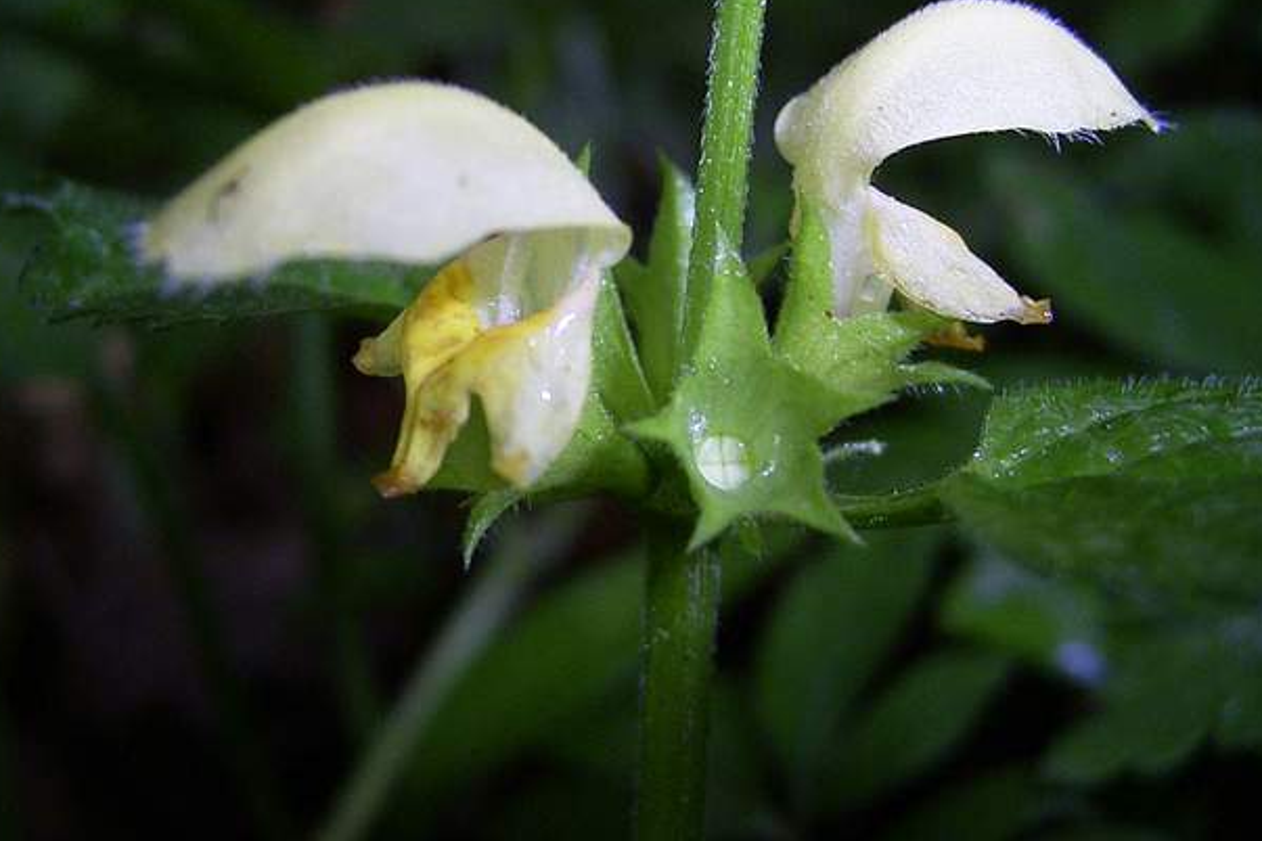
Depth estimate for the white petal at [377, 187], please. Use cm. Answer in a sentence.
The camera is 8.6 centimeters from the white petal at [377, 187].
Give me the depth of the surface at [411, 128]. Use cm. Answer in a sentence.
That's 8.8 centimeters.
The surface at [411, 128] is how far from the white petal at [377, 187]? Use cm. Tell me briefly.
About 0.4 centimeters.
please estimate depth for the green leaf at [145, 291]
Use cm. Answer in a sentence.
It's roughly 10.2 centimeters from the lens.
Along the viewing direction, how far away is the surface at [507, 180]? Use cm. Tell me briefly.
Close to 8.7 centimeters.
